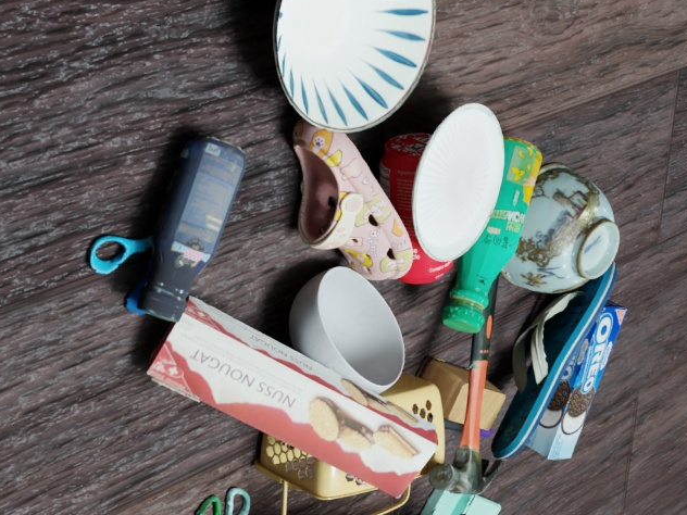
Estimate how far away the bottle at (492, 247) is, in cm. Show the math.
Endpoints: (529, 143), (460, 332)
Actual span: about 21.7 cm
Span in the image = sqrt((529 - 460)^2 + (332 - 143)^2) = 201 px
Focal length: about 1000 px
Distance from the camera = focal length * actual span / span in the image = 1000 * 21.7 / 201 = 108.0 cm
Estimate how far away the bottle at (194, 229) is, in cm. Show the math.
Endpoints: (222, 140), (157, 317)
Actual span: about 16.2 cm
Span in the image = sqrt((222 - 157)^2 + (317 - 140)^2) = 189 px
Distance from the camera = focal length * actual span / span in the image = 1000 * 16.2 / 189 = 85.7 cm
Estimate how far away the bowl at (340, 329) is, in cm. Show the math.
Endpoints: (294, 298), (404, 362)
Actual span: about 12.8 cm
Span in the image = sqrt((404 - 294)^2 + (362 - 298)^2) = 127 px
Distance from the camera = focal length * actual span / span in the image = 1000 * 12.8 / 127 = 100.8 cm
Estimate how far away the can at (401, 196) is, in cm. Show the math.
Endpoints: (400, 135), (427, 284)
Actual span: about 15.6 cm
Span in the image = sqrt((427 - 400)^2 + (284 - 135)^2) = 151 px
Distance from the camera = focal length * actual span / span in the image = 1000 * 15.6 / 151 = 103.3 cm
